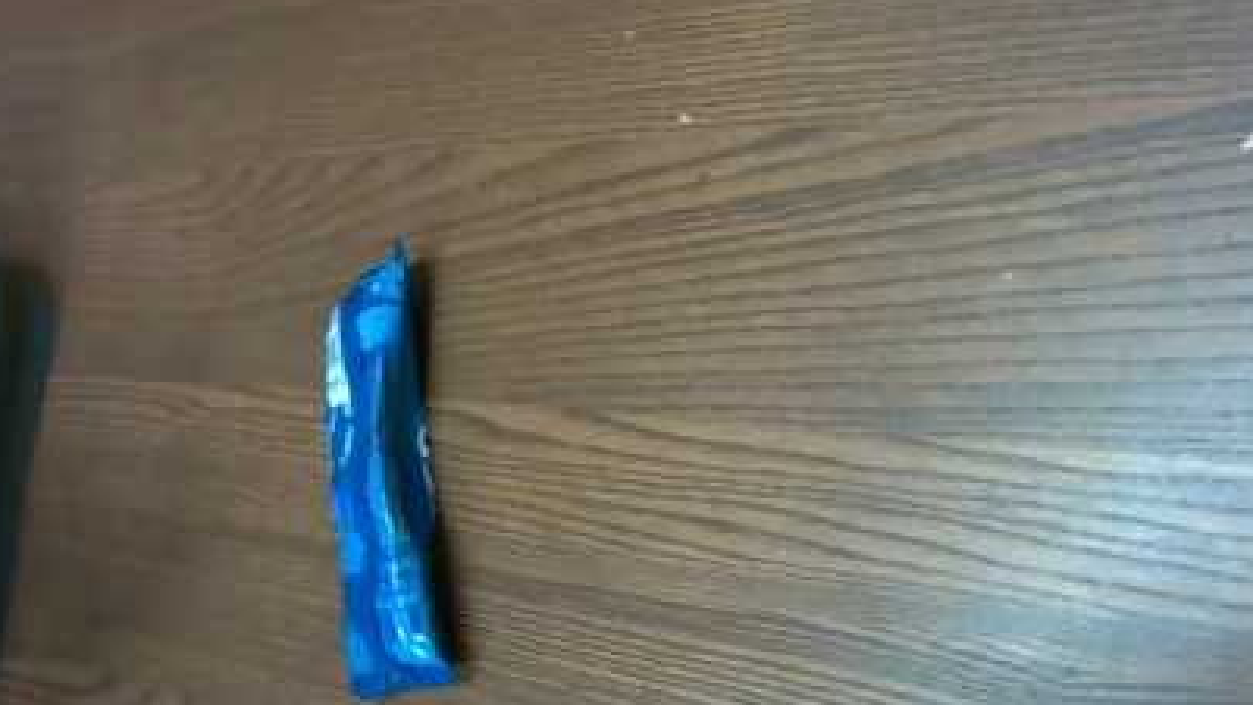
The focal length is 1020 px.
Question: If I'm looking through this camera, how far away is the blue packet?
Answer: 43.0 cm

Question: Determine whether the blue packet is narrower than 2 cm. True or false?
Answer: False

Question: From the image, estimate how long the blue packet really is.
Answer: 18.3 cm

